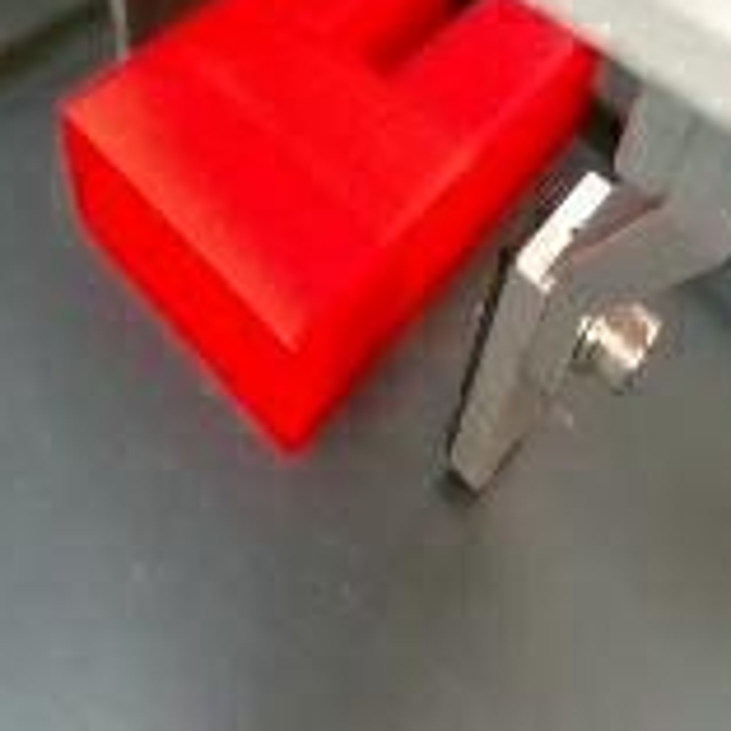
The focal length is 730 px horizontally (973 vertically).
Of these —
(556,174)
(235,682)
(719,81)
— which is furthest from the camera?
(556,174)

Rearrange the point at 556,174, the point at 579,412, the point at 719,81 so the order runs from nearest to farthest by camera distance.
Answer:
the point at 719,81 < the point at 579,412 < the point at 556,174

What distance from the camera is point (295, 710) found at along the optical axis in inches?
4.42

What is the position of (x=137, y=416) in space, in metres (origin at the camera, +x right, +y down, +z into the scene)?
(-0.043, 0.007, 0.132)

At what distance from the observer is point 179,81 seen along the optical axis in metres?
0.14

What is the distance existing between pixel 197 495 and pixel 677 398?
0.10 m

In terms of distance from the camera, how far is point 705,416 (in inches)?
6.00

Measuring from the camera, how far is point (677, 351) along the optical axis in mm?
160

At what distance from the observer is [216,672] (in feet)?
0.37

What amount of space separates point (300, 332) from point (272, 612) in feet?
0.12

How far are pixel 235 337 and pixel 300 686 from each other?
45 mm

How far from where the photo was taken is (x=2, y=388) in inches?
5.11

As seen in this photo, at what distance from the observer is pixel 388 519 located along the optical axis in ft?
0.43

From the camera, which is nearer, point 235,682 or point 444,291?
point 235,682

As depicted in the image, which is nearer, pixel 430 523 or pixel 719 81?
pixel 719 81

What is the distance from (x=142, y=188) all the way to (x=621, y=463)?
96mm

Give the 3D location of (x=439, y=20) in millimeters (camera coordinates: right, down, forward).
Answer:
(18, -64, 187)

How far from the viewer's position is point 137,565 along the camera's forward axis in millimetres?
118

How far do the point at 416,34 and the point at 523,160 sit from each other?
0.122 ft

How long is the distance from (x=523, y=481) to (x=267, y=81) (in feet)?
0.25

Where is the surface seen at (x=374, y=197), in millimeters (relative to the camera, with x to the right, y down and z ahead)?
(1, -22, 130)

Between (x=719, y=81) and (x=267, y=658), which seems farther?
(x=267, y=658)

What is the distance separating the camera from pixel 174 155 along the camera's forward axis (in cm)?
12.9
